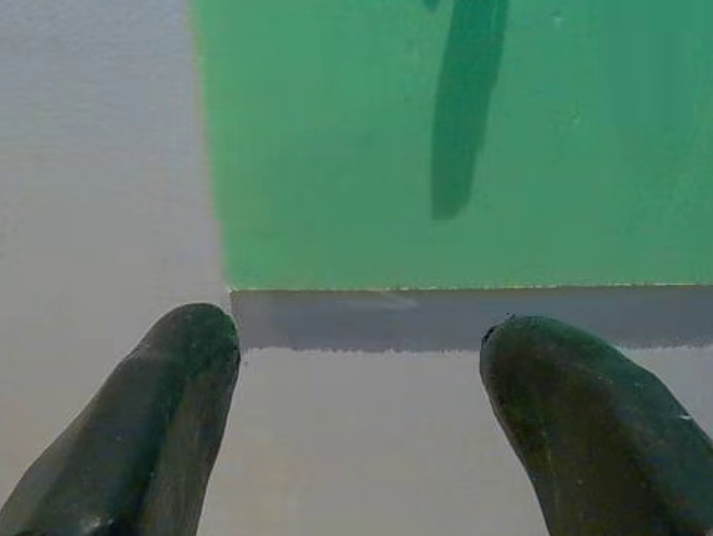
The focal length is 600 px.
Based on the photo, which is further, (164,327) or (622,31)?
(622,31)

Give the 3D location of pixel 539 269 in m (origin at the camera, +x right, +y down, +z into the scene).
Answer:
(0.093, 0.001, 0.315)

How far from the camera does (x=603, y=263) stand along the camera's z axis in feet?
1.041

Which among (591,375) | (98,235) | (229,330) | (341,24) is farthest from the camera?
(98,235)

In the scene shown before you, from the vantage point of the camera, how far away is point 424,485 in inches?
17.16

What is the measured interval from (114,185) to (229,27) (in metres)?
0.097

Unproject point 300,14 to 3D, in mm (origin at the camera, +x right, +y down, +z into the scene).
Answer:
(-22, -97, 233)

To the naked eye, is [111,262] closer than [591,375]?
No

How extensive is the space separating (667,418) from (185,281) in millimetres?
276

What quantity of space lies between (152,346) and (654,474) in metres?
0.063

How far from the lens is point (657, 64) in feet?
0.846

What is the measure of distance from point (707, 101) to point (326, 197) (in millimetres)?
169

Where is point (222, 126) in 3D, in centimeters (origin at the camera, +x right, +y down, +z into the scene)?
(-5.8, -6.1, 25.7)

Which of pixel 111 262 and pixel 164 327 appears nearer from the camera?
pixel 164 327

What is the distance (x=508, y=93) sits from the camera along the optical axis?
0.848 feet

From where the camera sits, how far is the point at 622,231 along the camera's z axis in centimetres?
30.6

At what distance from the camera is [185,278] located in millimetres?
314

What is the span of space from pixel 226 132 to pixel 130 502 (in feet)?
0.720

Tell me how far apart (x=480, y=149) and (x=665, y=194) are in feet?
0.315

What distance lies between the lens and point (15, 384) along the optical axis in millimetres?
356

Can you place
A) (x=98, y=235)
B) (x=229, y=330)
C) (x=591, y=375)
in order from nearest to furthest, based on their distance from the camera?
1. (x=591, y=375)
2. (x=229, y=330)
3. (x=98, y=235)

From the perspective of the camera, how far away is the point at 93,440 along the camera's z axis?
6.3cm

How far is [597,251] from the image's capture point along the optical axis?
31.2 cm
